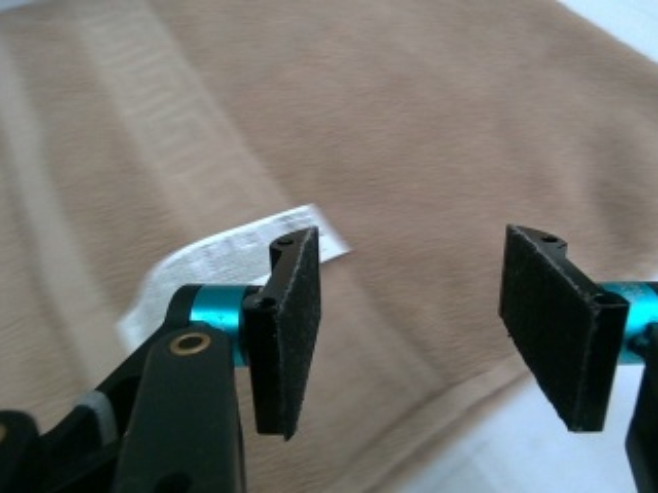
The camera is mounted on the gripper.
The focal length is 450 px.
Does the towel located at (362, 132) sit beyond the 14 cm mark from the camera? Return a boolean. True
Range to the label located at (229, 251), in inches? Depth: 7.1 in.
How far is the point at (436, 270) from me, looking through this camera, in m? 0.175 m or so.
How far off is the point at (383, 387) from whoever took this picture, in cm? 15.5 cm from the camera.
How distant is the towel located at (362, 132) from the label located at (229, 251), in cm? It's about 8.7 cm.
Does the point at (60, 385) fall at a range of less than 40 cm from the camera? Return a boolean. True
